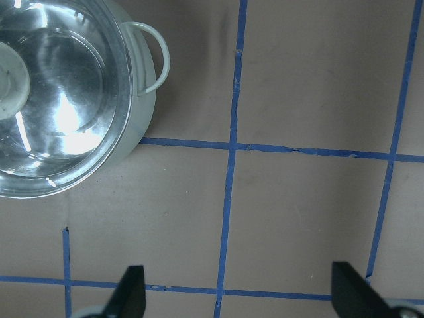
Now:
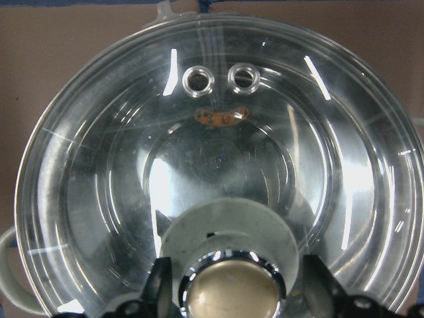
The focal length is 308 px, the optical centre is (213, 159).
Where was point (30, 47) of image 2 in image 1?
out of view
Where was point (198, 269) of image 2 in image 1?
out of view
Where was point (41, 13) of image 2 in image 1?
out of view
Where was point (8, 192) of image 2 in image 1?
out of view
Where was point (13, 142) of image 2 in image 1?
out of view
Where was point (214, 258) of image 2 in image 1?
out of view
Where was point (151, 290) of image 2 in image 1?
on the gripper
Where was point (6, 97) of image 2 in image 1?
out of view
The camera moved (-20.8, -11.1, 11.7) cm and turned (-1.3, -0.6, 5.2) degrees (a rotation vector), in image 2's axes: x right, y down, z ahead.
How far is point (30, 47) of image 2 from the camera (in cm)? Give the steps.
Match in image 1: out of view, so can't triangulate
Depth by eye ≈ 28.6 cm
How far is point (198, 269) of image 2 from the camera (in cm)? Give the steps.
Match in image 1: out of view, so can't triangulate
Depth by eye ≈ 12.7 cm
